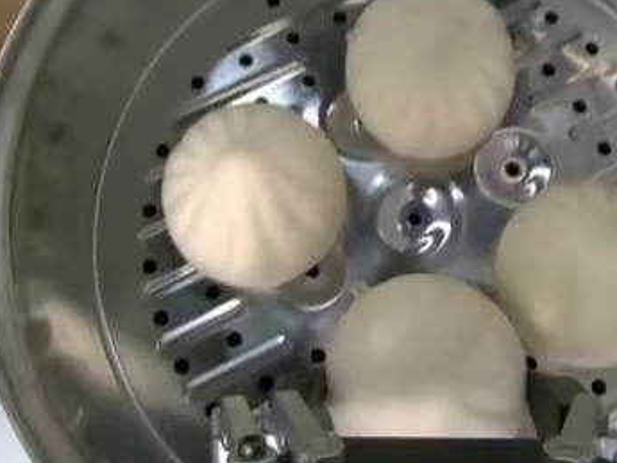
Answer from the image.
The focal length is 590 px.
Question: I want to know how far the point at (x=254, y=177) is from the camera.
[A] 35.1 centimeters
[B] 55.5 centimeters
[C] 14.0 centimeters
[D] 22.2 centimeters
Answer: [D] 22.2 centimeters

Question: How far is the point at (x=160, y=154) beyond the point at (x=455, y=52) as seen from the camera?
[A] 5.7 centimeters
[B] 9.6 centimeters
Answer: [A] 5.7 centimeters

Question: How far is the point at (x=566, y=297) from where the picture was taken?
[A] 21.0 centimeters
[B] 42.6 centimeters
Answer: [A] 21.0 centimeters

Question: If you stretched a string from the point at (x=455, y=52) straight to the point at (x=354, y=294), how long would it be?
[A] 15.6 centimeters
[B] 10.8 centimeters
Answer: [B] 10.8 centimeters

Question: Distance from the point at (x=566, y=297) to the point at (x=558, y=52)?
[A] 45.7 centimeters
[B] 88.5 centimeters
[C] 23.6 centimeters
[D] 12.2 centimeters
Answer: [D] 12.2 centimeters

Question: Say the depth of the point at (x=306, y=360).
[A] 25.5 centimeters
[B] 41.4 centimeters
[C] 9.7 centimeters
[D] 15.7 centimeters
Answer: [A] 25.5 centimeters

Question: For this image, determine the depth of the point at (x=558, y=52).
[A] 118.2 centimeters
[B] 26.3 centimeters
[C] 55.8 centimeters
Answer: [B] 26.3 centimeters

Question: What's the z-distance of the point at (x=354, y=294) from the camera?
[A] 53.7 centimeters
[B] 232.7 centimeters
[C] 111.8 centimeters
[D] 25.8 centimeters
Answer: [D] 25.8 centimeters

